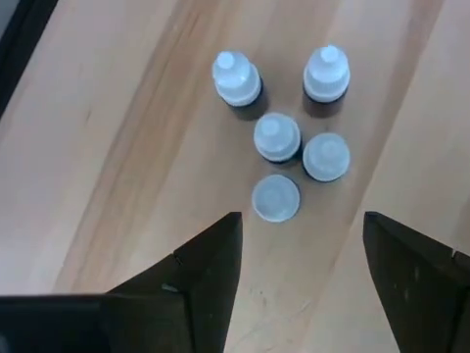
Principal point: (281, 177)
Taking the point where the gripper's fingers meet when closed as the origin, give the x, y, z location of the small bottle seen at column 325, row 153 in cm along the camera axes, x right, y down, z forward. (0.6, -2.6, 0.0)
